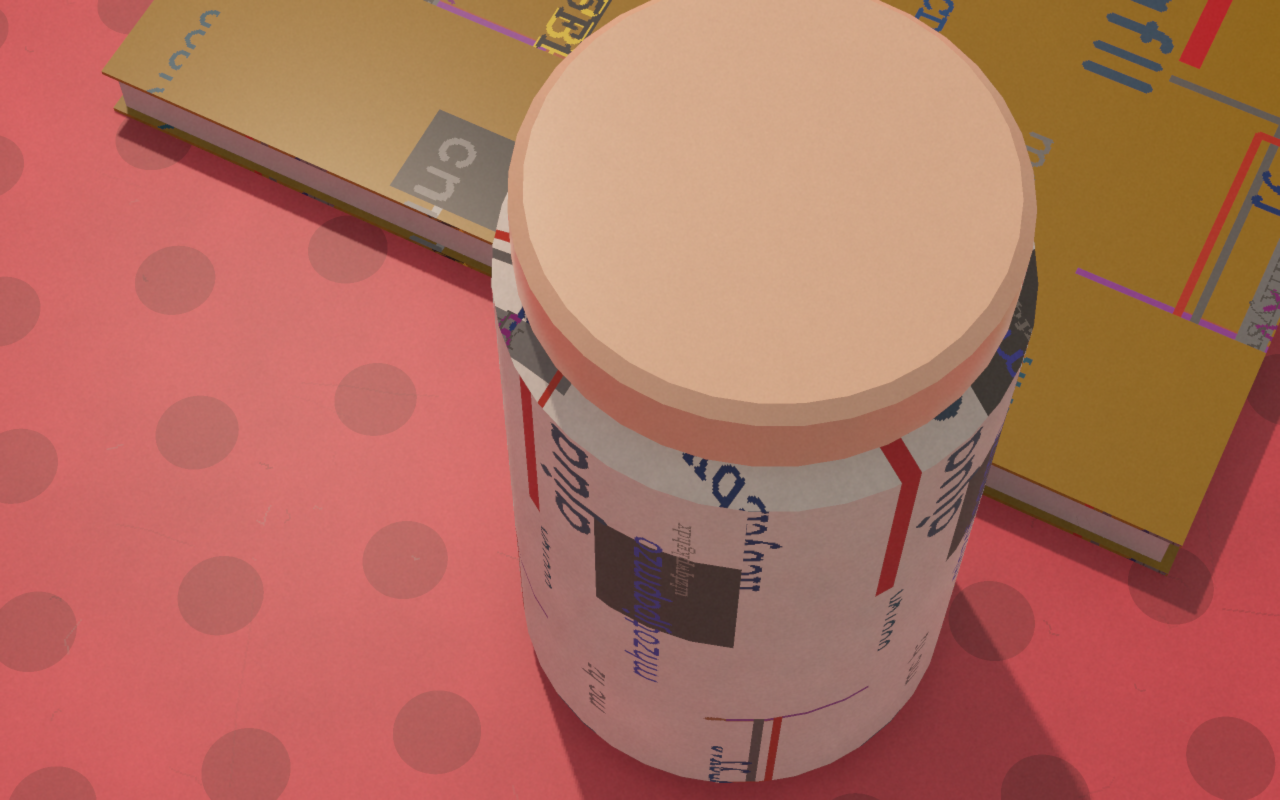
Prompt: Length of the straight line joining the point at (475,406) and the jar at (755,369)?
(A) 9 cm (B) 15 cm
Response: (B)

Prompt: The jar at (755,369) — depth?
(A) 16 cm (B) 29 cm
Response: (B)

Prompt: how far away is the point at (475,406) from the camera in this shot
(A) 94 cm (B) 205 cm (C) 43 cm
Response: (C)

Prompt: Find the distance between the point at (458,9) and the point at (221,206).
(A) 3 cm (B) 1 cm (C) 2 cm (D) 6 cm
Response: (D)

Prompt: The point at (901,123) from the point at (520,486), distance?
(A) 14 cm (B) 8 cm
Response: (B)

Prompt: I need to know: is the point at (458,9) over 100 cm from the camera?
(A) No (B) Yes
Response: (A)

Prompt: Distance of the point at (901,123) from the lens?
(A) 16 cm (B) 30 cm
Response: (B)

